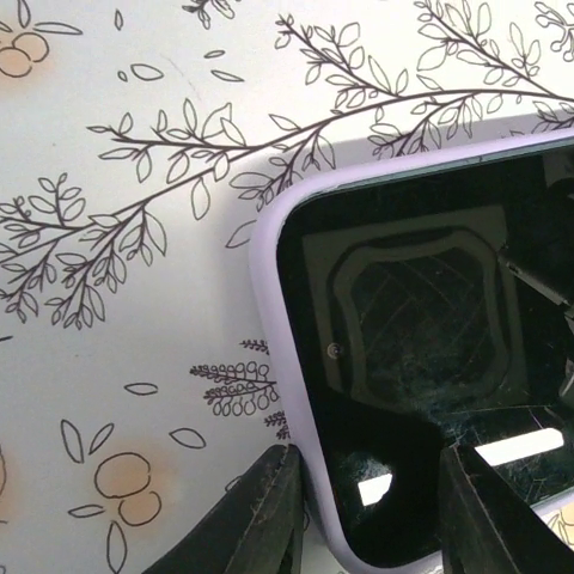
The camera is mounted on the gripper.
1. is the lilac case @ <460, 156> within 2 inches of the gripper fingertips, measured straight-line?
No.
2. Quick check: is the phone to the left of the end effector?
No.
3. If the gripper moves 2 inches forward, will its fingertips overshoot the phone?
Yes.
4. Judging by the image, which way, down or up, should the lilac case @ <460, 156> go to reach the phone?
down
